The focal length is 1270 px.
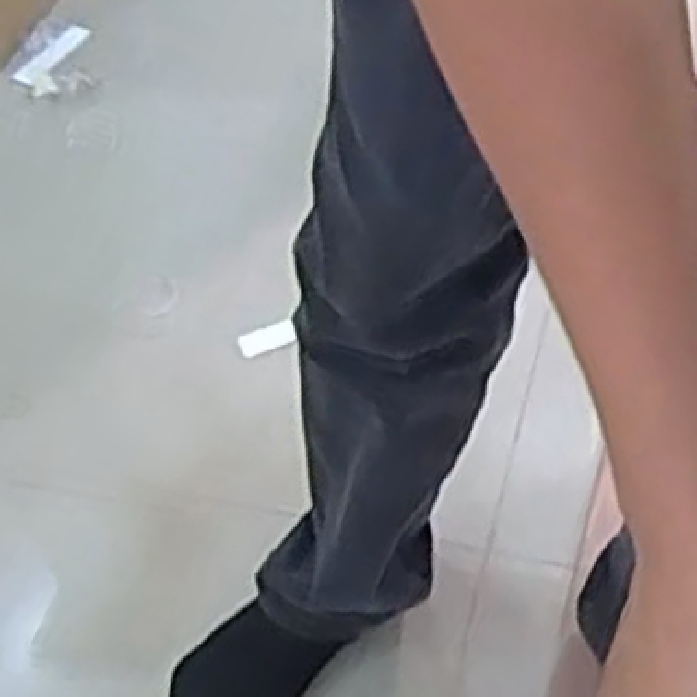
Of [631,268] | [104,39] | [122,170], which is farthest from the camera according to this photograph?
[104,39]

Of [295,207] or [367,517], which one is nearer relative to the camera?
[367,517]

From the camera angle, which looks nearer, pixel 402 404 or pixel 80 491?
pixel 402 404

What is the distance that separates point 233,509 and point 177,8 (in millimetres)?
689

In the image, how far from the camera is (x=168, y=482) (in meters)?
1.089

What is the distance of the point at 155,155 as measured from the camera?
133.8 cm

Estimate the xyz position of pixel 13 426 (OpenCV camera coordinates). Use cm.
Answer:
(-29.7, 7.1, 115.3)

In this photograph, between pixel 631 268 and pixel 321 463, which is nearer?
pixel 631 268

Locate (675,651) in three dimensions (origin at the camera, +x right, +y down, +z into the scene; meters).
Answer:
(0.104, 0.096, 0.392)

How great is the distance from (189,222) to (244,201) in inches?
2.28

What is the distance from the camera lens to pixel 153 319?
1.208 metres

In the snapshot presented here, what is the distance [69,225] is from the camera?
4.289 ft

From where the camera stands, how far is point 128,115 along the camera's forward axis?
54.94 inches

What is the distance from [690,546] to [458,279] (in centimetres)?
28.9

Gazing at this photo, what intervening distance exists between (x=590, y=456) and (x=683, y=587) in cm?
66.2

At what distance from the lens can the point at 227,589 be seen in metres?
0.986

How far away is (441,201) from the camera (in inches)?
23.71

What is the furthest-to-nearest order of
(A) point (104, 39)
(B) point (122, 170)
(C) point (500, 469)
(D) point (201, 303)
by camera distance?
(A) point (104, 39) > (B) point (122, 170) > (D) point (201, 303) > (C) point (500, 469)

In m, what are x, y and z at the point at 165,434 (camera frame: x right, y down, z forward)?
(-0.161, 0.076, 1.131)

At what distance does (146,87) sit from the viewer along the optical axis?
1414 millimetres

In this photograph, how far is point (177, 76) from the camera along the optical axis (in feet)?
4.600

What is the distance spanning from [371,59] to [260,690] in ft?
1.735

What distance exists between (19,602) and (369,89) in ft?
1.997
